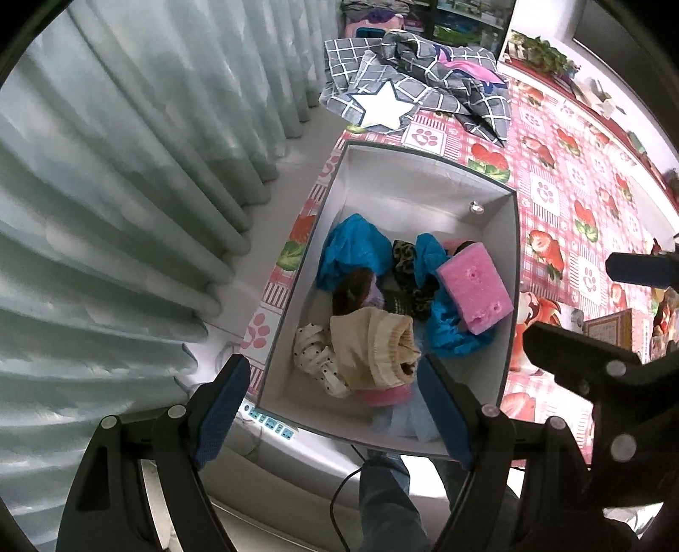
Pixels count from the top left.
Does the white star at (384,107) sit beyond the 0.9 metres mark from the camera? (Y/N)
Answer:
N
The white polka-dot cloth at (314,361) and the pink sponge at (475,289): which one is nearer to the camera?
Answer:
Looks like the pink sponge.
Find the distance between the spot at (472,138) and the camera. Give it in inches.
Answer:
About 14.4 inches.
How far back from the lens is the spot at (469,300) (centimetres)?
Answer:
Somewhere near 20.1 centimetres.
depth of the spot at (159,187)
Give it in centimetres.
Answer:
Roughly 48.0 centimetres.
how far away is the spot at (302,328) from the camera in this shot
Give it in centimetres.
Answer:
Roughly 25.6 centimetres.
